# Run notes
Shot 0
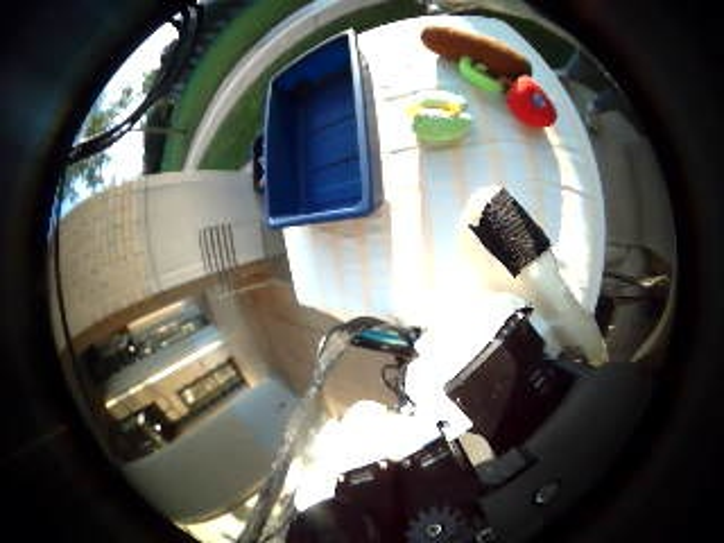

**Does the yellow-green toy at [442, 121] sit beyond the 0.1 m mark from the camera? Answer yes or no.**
yes

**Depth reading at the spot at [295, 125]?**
Somewhere near 0.330 m.

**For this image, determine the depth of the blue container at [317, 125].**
About 0.312 m.

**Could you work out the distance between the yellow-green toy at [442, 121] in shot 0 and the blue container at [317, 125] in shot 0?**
My estimate is 0.282 m.

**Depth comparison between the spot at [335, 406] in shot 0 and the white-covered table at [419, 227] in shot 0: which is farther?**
The spot at [335, 406] in shot 0 is the more distant one.

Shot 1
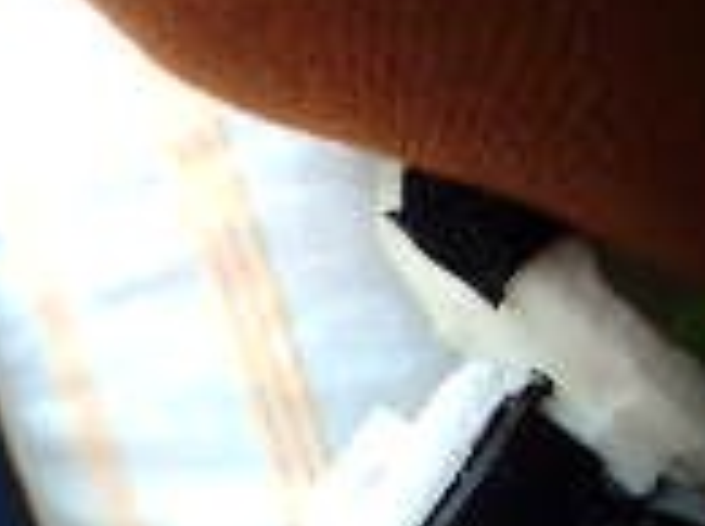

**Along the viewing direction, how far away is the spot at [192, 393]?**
Estimated at 0.091 m.

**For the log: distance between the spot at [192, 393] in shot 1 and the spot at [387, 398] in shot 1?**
roughly 0.048 m

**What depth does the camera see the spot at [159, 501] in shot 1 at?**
Around 0.095 m.

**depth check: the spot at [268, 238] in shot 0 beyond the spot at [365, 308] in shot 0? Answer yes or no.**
yes

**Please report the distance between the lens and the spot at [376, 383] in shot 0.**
It's about 1.552 m away.

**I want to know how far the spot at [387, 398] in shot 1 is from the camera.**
The depth is 0.080 m.

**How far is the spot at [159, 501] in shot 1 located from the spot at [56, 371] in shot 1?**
Roughly 0.053 m.

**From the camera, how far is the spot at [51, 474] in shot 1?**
About 0.107 m.

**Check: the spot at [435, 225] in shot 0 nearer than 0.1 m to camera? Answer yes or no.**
no

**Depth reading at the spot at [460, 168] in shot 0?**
0.221 m from the camera.

